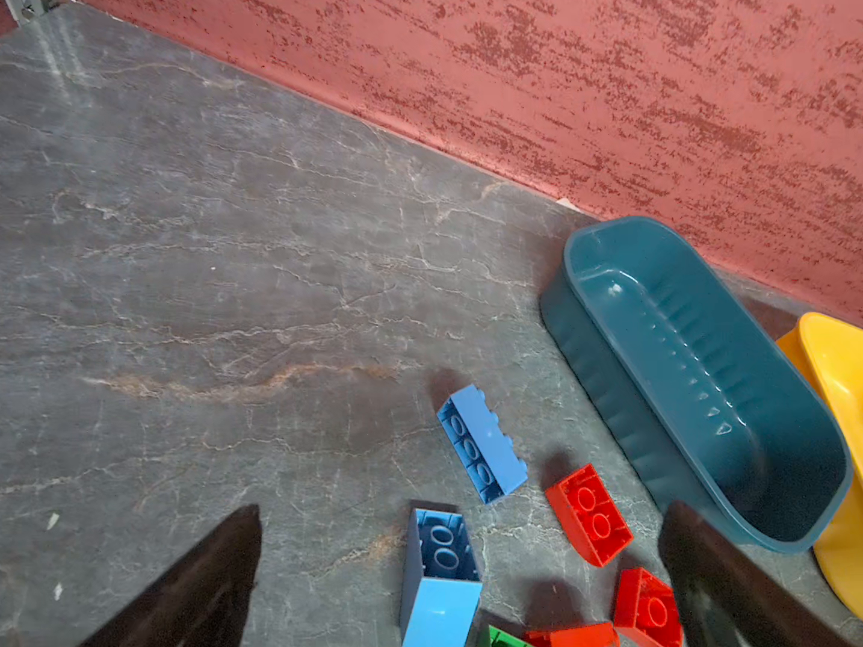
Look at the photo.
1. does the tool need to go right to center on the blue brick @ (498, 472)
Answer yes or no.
Yes.
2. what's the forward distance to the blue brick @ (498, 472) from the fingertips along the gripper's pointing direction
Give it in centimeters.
11.1 centimeters along the approach axis.
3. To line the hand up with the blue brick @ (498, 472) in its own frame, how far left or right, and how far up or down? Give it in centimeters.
You'd move 2.5 centimeters to the right and 10.9 centimeters down.
